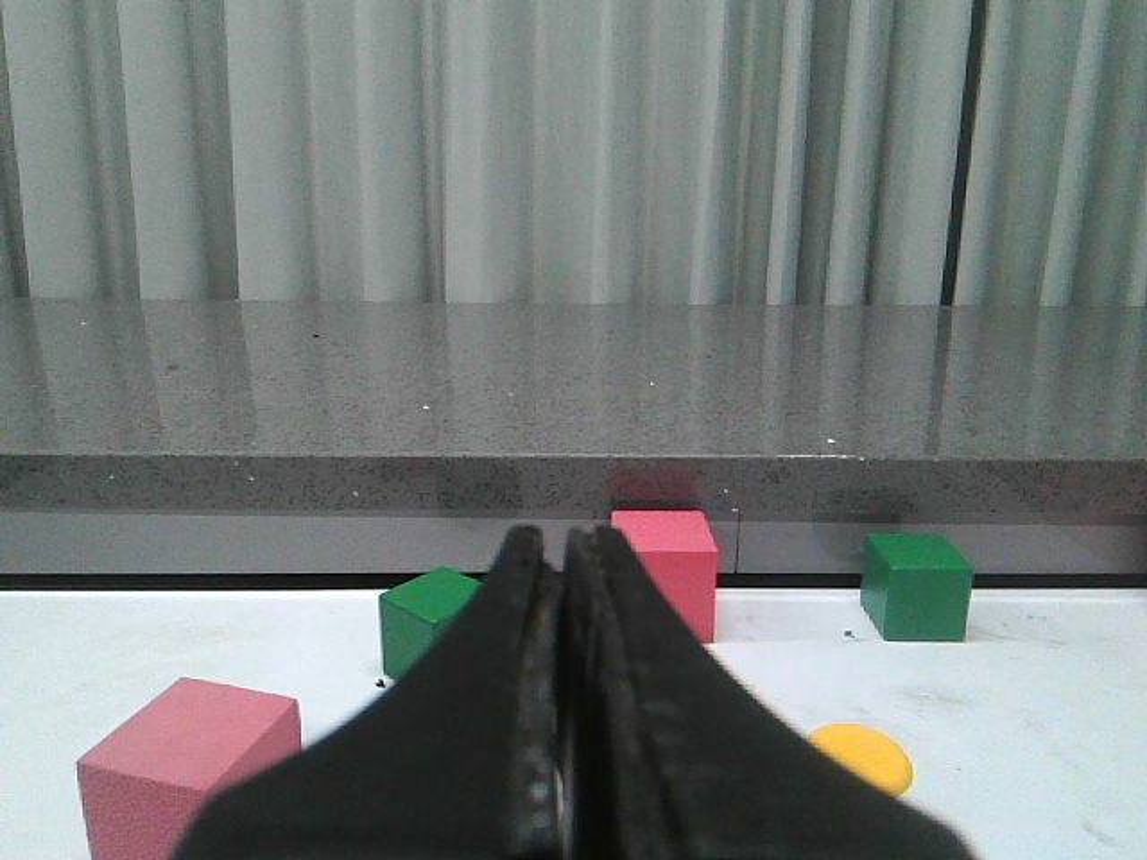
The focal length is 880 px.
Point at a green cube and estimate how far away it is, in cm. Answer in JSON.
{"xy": [918, 581], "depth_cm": 52.0}
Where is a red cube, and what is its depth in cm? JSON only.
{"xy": [205, 735], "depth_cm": 34.5}
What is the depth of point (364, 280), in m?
1.194
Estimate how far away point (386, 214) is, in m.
1.171
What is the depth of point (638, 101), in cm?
114.9
